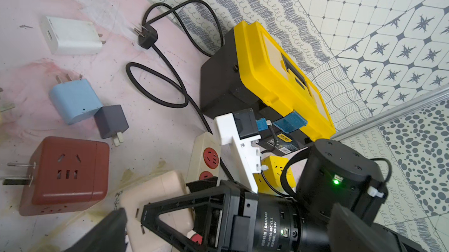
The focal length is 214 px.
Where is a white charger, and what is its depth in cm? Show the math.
Location: (70, 34)
Opposite edges: (68, 54), (72, 19)
Size in pixels = sqrt((72 - 68)^2 + (54 - 19)^2) = 35 px
Actual size: about 4.9 cm
Depth = focal length * actual size / size in pixels = 214 * 4.9 / 35 = 30.0 cm
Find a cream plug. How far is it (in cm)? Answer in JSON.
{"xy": [165, 187], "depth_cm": 21.9}
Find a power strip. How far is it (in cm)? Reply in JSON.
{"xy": [209, 158], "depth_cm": 38.0}
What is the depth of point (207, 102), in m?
0.454
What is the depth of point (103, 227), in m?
0.080
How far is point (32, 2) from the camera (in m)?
0.299
